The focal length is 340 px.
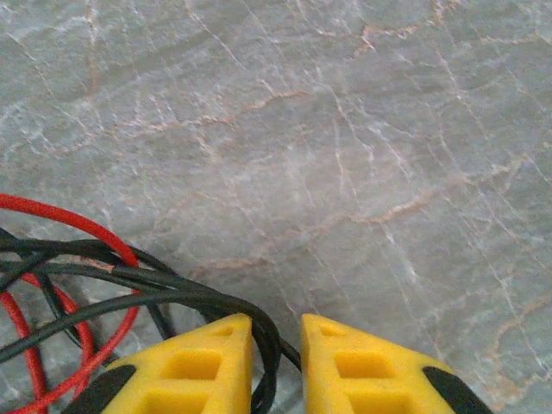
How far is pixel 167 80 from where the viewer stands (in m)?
0.129

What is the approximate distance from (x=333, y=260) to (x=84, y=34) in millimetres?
130

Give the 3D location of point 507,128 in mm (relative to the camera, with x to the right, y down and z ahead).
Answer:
(87, -29, 128)

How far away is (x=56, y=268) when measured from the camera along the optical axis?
0.100 m

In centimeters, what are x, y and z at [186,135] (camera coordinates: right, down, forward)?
(-3.5, -2.6, 12.6)

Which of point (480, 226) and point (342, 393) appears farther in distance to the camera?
point (480, 226)

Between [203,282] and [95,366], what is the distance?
4.3 centimetres

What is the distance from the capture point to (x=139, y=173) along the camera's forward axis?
0.124 meters

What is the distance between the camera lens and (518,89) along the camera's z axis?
0.130 metres

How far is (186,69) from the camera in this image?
0.129m

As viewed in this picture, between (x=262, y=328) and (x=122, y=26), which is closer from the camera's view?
(x=262, y=328)

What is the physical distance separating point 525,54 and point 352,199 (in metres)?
0.091

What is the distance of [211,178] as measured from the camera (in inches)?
4.89

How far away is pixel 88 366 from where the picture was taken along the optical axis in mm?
108

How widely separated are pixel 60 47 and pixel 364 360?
5.97 inches

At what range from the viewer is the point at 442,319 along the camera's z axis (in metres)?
0.119
